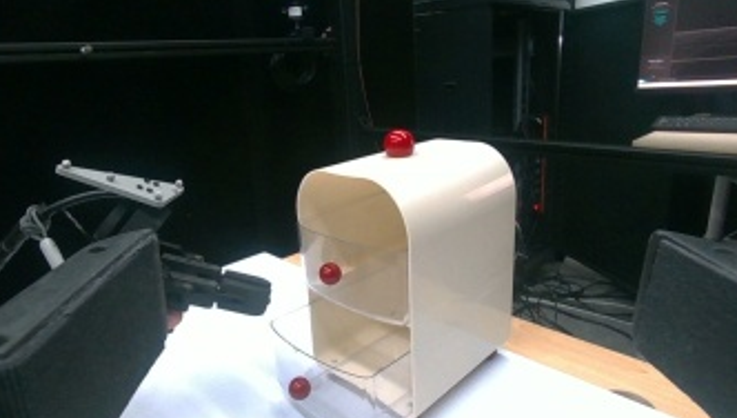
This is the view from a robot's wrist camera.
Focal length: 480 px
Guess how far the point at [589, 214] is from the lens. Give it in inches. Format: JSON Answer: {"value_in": 83.8}
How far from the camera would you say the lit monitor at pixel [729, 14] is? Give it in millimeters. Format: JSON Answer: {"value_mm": 1358}
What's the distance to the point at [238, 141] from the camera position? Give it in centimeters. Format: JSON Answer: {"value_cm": 147.8}
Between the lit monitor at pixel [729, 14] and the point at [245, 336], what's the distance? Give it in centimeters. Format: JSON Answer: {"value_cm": 153.7}
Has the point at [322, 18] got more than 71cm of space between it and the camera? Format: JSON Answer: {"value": true}
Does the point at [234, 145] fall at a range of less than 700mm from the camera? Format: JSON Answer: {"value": false}
